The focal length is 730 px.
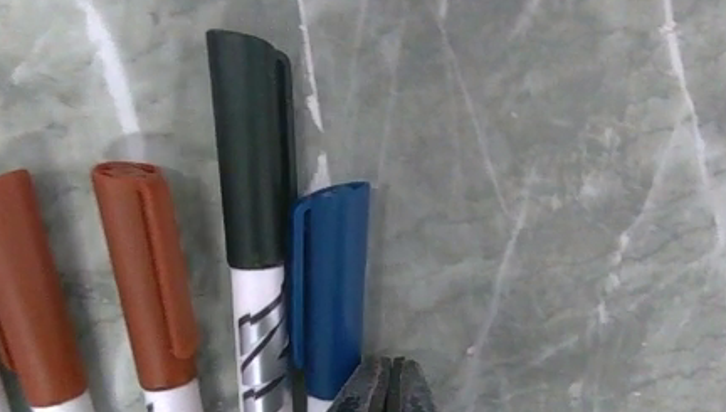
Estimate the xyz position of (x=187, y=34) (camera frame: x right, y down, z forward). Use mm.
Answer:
(-31, -31, 138)

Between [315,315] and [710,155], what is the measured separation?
0.091 metres

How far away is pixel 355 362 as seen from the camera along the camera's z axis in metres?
0.144

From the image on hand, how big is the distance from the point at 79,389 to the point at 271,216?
0.159 feet

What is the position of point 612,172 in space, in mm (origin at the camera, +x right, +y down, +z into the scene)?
(53, -7, 150)

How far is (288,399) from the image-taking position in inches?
5.68

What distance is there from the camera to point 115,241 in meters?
0.132

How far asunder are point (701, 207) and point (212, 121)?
104 millimetres

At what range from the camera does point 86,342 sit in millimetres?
142

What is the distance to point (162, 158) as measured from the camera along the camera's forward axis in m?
0.140

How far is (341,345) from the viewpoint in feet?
0.463

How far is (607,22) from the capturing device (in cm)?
14.6

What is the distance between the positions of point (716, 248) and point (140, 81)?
0.124 meters

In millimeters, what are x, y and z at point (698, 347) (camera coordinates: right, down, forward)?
(77, 32, 158)

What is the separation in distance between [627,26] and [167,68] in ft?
0.295

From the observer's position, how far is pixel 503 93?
0.478 ft

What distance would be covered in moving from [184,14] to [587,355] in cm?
10.7

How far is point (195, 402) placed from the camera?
14.0 centimetres
